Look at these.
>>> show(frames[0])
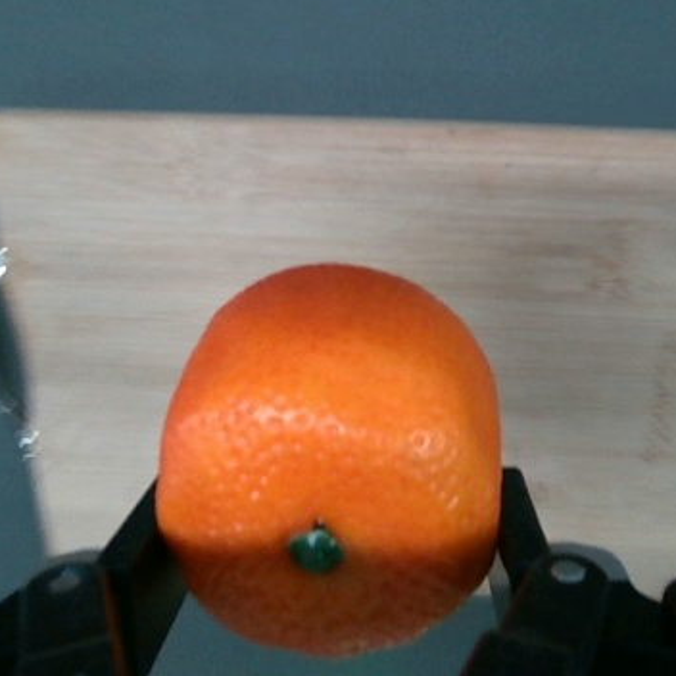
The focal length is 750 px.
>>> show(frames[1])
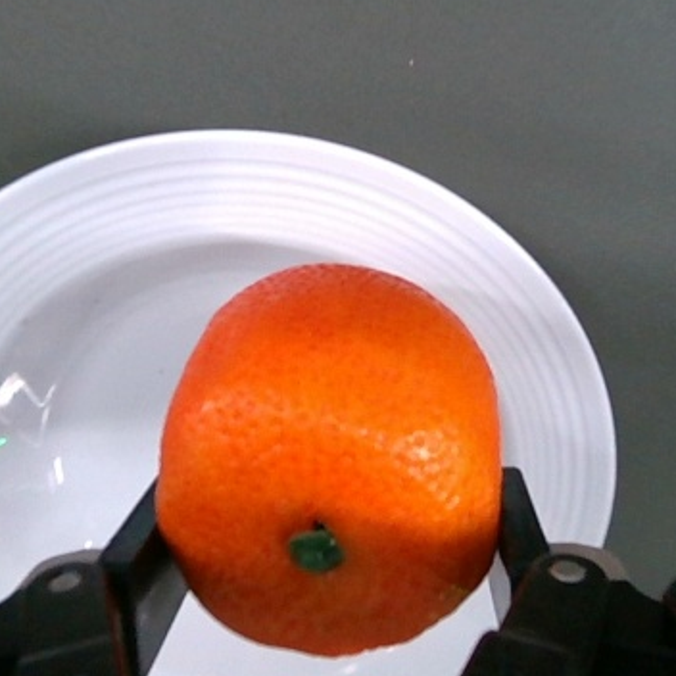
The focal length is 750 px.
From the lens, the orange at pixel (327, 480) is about 5 in away.
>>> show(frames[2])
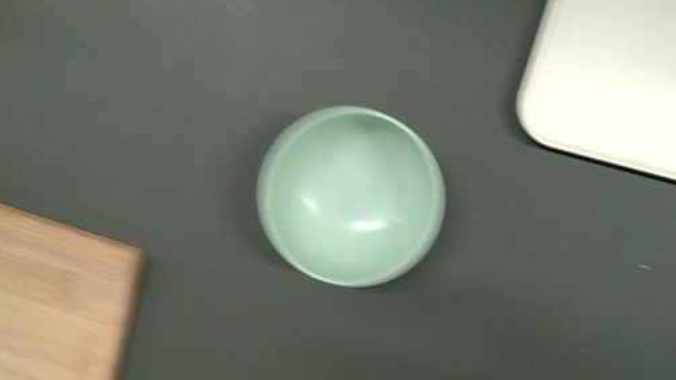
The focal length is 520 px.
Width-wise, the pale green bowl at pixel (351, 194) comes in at 6 in.
